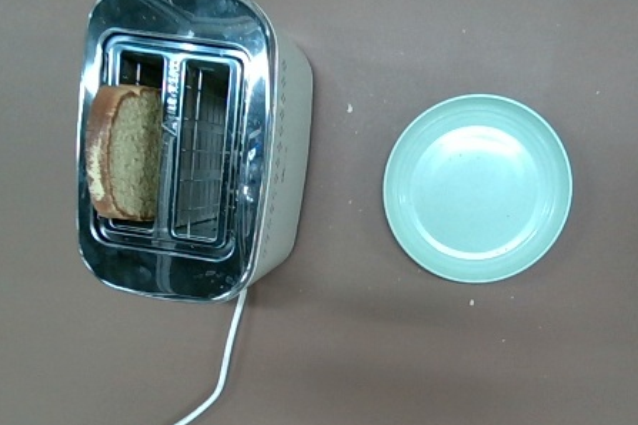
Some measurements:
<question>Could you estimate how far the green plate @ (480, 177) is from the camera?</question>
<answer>It's about 59.9 cm away.</answer>
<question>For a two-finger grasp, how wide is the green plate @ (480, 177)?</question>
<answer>I'd say 19.7 cm.</answer>
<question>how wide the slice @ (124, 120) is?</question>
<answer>My estimate is 5.6 cm.</answer>
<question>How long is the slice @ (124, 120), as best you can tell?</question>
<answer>Roughly 9.9 cm at its longest.</answer>
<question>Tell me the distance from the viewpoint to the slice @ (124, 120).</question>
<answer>I'd say 40.8 cm.</answer>
